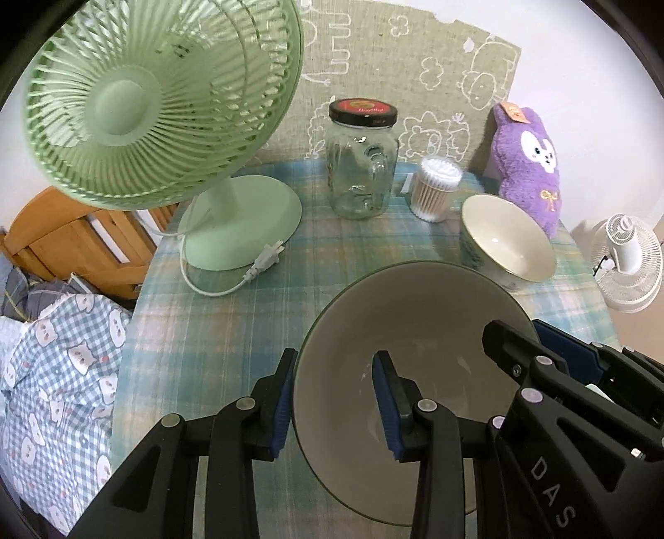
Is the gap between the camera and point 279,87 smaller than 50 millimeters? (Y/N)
N
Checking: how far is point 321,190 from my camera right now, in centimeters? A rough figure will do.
35 centimeters
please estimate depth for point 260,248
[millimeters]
272 millimeters
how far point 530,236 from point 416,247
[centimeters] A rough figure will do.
15 centimeters
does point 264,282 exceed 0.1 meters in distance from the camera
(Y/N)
Y
